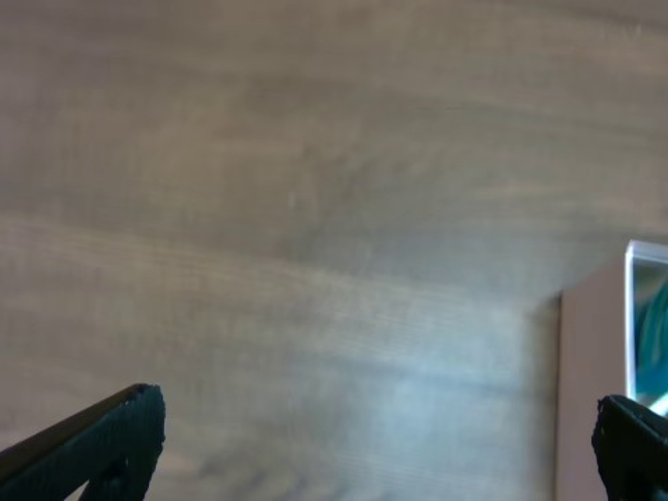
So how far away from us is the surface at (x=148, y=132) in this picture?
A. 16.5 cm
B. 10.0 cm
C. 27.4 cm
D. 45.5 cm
D
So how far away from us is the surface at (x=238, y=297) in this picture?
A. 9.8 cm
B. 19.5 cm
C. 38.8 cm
C
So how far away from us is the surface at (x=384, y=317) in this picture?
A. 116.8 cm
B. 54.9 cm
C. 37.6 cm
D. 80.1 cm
C
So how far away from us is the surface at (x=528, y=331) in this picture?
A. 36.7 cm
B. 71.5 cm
A
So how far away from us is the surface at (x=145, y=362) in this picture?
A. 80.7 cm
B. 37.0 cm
B
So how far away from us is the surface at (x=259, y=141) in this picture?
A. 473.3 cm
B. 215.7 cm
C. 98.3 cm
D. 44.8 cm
D
